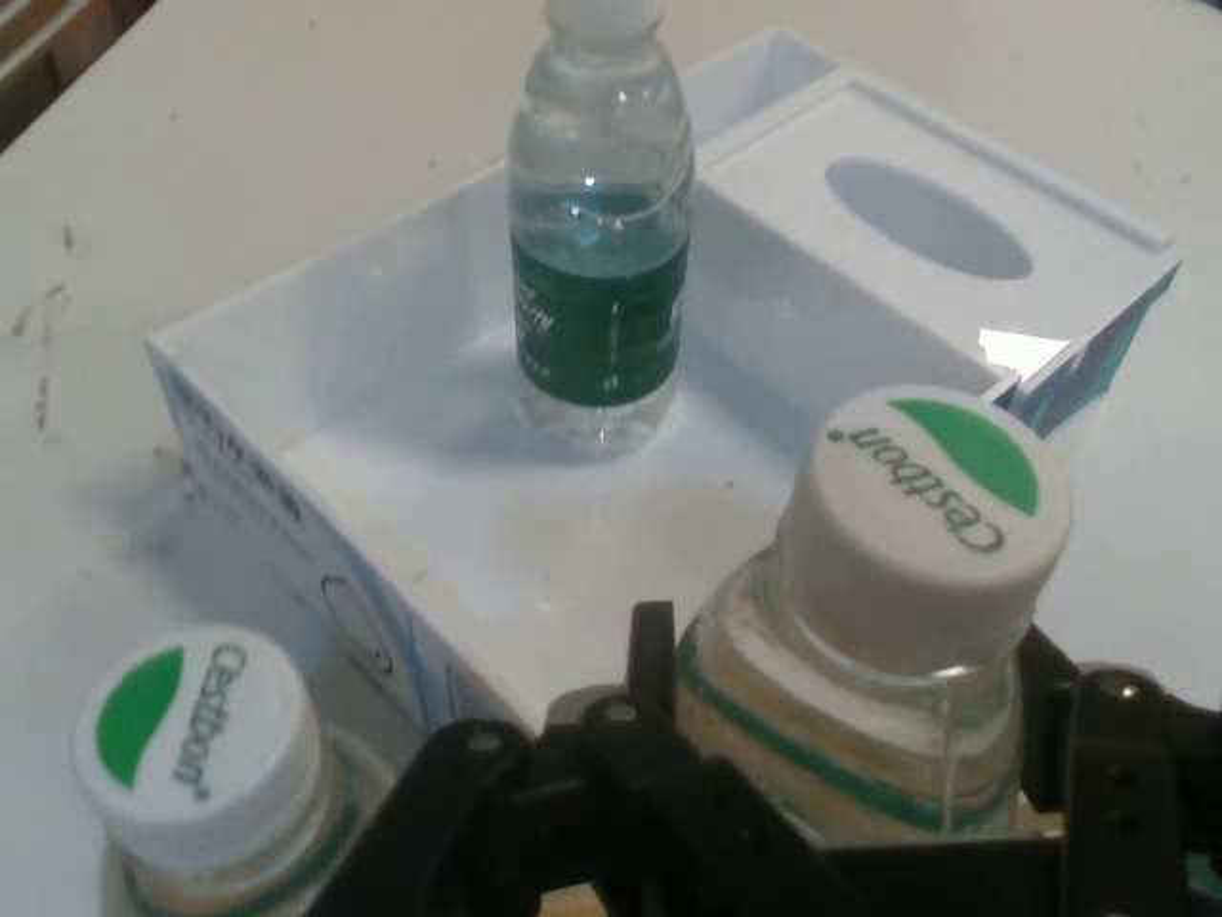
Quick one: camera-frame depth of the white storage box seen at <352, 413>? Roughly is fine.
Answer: I'd estimate 448 mm.
